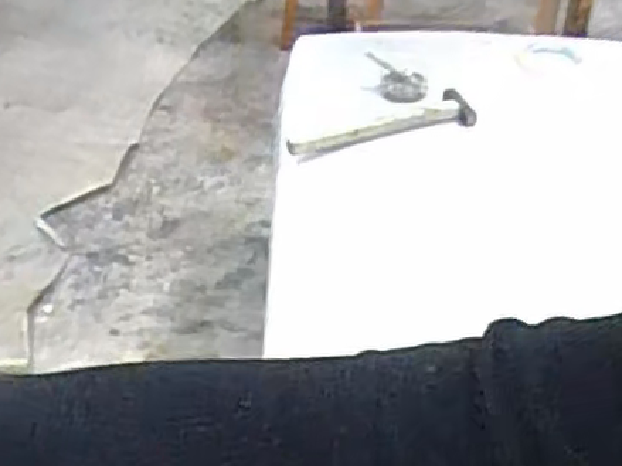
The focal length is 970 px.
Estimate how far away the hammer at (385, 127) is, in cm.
116.2
